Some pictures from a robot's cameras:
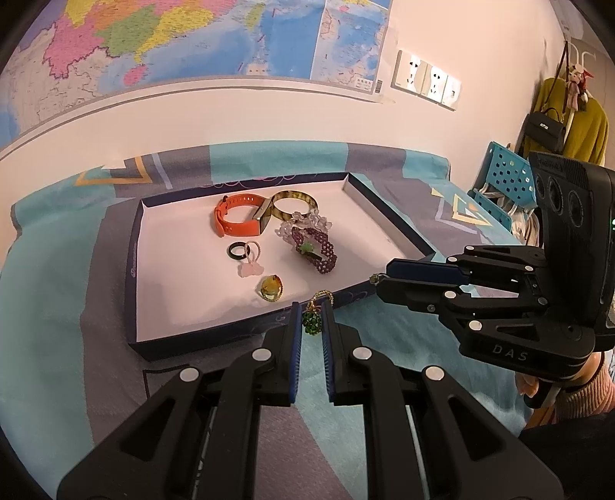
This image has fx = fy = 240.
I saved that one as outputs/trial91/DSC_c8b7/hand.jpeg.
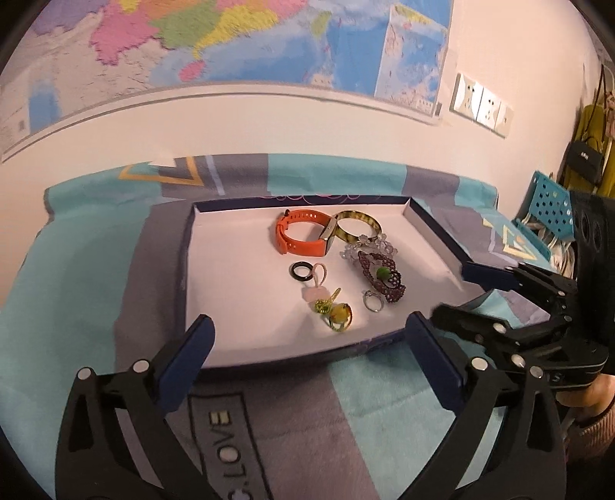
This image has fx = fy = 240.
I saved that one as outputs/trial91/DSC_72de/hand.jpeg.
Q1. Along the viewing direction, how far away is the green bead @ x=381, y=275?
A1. approx. 9.0in

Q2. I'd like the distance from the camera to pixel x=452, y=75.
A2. approx. 11.7in

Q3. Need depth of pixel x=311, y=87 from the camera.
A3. approx. 11.5in

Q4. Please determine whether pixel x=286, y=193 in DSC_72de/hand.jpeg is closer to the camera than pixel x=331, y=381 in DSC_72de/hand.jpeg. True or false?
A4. false

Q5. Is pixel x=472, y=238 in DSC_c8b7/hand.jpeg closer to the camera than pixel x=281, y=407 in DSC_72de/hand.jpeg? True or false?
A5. false

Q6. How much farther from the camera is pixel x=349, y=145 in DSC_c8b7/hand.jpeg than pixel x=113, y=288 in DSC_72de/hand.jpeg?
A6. 10.3in

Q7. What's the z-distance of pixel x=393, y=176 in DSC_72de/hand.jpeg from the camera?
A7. approx. 16.0in

